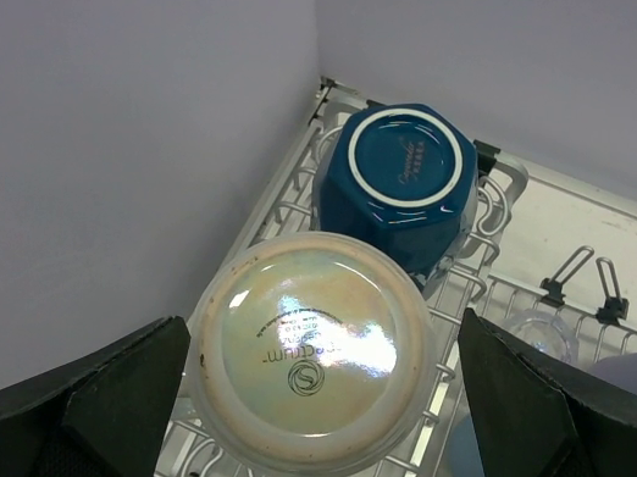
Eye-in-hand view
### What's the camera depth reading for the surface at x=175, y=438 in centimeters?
47 cm.

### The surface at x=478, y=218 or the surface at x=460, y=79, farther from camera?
The surface at x=460, y=79, I'd say.

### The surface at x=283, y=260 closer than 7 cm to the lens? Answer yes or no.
No.

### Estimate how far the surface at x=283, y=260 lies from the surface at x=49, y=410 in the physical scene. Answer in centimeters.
That's roughly 8 cm.

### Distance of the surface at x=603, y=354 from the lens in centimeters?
About 49 cm from the camera.

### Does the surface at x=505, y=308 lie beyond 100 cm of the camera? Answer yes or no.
No.

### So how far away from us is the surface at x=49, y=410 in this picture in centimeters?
I'd say 9 cm.

